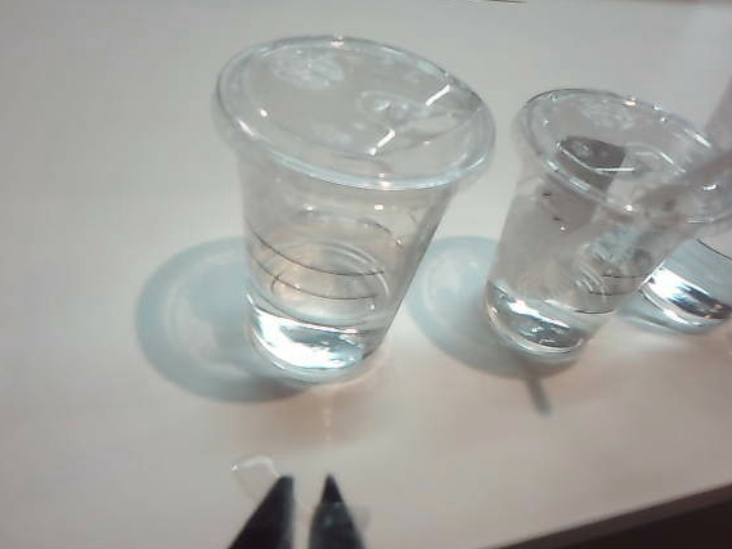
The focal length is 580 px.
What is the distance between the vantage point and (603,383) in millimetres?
294

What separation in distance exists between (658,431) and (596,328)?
0.055 m

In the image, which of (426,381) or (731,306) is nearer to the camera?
(426,381)

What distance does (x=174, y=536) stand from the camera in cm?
20.9

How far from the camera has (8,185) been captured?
1.031 ft

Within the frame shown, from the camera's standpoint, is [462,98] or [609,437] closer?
[462,98]

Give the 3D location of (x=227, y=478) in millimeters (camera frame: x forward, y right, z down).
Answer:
(226, -53, 79)

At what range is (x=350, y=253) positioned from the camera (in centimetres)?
20.2

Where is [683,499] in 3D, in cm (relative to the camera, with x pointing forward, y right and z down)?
(25.9, 13.9, 9.9)

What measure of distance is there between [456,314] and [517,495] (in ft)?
0.317

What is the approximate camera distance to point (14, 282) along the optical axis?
0.890 feet

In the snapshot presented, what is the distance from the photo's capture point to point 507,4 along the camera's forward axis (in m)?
0.658

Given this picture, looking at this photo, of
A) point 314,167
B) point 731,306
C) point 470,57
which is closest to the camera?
point 314,167

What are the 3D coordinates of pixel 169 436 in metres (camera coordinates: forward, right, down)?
(0.234, -0.078, 0.064)

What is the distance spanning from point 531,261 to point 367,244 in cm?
9.8

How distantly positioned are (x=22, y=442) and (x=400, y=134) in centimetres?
18.1

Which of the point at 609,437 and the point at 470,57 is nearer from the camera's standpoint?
the point at 609,437

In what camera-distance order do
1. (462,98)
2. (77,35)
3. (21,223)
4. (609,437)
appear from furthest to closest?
1. (77,35)
2. (21,223)
3. (609,437)
4. (462,98)

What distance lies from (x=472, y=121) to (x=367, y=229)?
0.176ft

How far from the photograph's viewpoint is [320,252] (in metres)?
0.201

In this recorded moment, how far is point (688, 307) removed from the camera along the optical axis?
32.7 cm

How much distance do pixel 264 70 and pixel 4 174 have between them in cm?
20.5

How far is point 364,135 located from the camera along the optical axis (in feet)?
0.616
